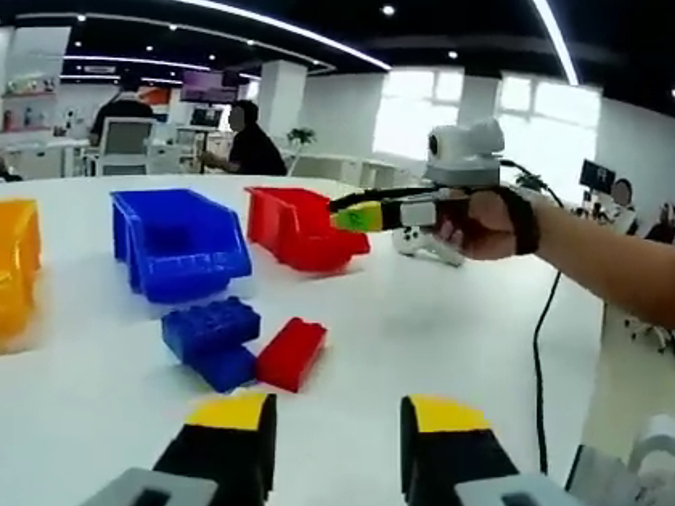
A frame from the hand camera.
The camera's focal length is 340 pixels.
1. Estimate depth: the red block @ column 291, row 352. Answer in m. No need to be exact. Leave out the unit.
0.23
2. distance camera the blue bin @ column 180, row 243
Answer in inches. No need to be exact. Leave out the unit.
16
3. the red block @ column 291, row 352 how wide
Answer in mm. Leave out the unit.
34
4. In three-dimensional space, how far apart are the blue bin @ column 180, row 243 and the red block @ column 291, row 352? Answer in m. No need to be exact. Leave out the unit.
0.26
